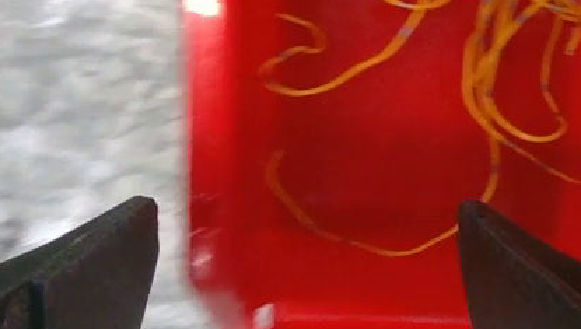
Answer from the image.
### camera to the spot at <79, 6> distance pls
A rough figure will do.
20 cm.

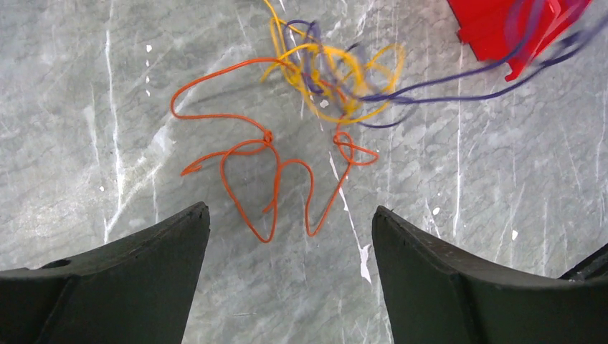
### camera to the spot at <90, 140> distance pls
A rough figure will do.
19 cm.

